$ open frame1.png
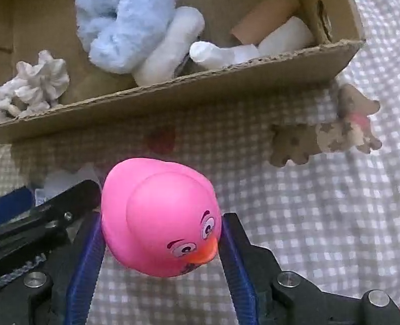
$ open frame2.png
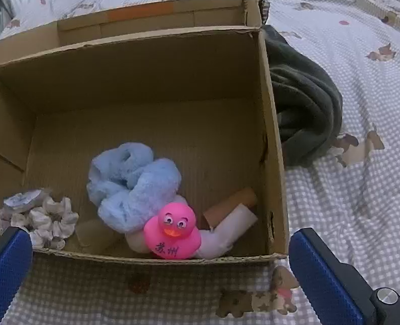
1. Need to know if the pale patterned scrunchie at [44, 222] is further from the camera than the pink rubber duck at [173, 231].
yes
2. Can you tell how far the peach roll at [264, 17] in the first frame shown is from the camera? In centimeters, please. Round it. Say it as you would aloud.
eighteen centimetres
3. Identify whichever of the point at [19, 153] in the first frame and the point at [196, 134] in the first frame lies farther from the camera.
the point at [19, 153] in the first frame
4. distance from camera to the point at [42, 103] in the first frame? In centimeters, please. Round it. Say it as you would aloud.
twenty-two centimetres
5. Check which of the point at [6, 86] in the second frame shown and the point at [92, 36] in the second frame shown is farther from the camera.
the point at [92, 36] in the second frame shown
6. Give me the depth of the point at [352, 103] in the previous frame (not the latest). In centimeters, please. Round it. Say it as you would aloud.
sixteen centimetres
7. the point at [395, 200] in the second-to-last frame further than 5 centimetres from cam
yes
